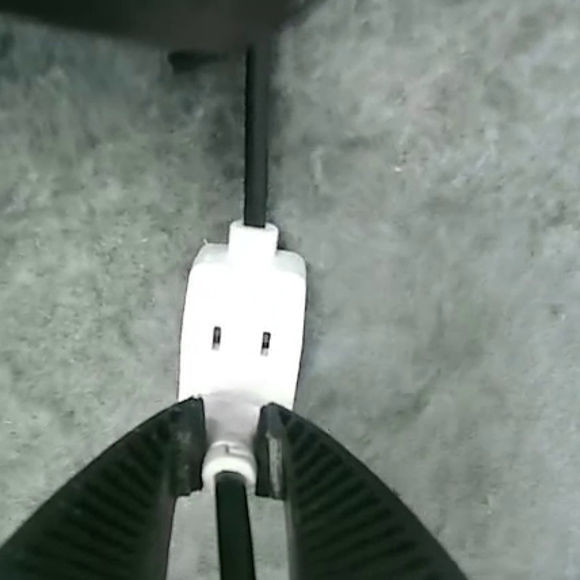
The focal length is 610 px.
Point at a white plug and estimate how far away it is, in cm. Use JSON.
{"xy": [243, 323], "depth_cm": 14.7}
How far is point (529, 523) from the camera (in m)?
0.208
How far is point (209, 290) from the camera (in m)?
0.145
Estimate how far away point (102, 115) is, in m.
0.140
